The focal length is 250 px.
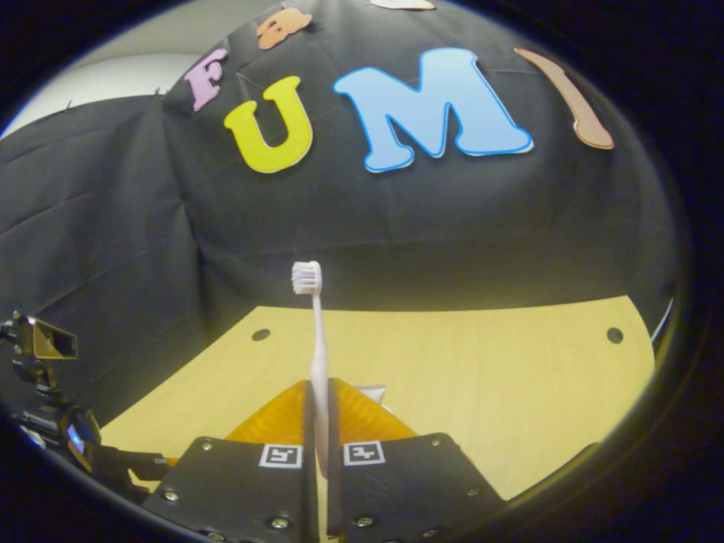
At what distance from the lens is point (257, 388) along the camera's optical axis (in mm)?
372

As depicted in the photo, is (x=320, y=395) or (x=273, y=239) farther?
(x=273, y=239)

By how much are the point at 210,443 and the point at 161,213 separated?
39.85 inches

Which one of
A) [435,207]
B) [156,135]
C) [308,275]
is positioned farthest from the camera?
[156,135]

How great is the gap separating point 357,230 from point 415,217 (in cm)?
14.4

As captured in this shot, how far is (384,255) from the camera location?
0.55m

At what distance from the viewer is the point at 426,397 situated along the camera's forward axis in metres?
0.31

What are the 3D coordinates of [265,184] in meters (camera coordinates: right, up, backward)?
(-0.257, 0.280, -0.598)

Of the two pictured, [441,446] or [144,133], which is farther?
[144,133]

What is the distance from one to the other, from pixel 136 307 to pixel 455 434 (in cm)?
98.6

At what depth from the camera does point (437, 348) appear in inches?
16.17

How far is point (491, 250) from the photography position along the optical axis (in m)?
0.43

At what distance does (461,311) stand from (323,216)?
1.338ft

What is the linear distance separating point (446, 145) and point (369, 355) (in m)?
0.47

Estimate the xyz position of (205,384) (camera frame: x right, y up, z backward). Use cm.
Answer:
(-32.6, -28.0, -39.0)

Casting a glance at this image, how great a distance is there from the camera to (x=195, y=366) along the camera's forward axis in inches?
17.89

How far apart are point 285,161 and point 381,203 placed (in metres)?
0.29

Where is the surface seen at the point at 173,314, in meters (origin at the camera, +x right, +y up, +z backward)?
(-0.709, -0.188, -0.710)

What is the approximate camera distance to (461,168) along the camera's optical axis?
386mm

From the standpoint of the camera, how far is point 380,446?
0.218 ft

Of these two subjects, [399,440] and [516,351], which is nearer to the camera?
[399,440]

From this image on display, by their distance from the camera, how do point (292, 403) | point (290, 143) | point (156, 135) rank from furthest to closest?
point (156, 135)
point (290, 143)
point (292, 403)

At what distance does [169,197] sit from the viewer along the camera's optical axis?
0.71 metres
